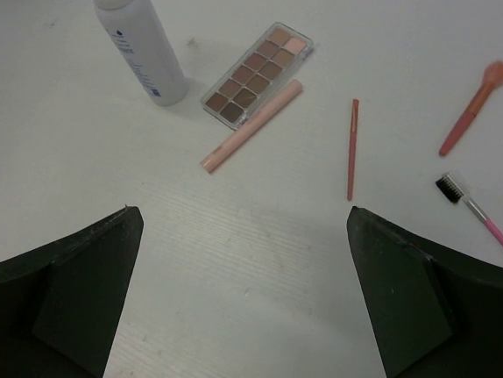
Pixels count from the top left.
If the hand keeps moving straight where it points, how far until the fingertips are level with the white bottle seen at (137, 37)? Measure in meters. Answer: 0.176
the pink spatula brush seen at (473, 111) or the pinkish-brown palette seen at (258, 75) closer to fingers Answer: pinkish-brown palette
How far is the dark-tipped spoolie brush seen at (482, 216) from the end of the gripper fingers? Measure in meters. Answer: 0.243
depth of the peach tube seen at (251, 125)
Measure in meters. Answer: 0.336
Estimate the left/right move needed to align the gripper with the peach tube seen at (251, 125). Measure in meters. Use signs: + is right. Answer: +0.007
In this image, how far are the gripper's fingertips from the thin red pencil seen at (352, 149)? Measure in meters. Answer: 0.205
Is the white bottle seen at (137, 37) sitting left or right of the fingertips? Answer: left
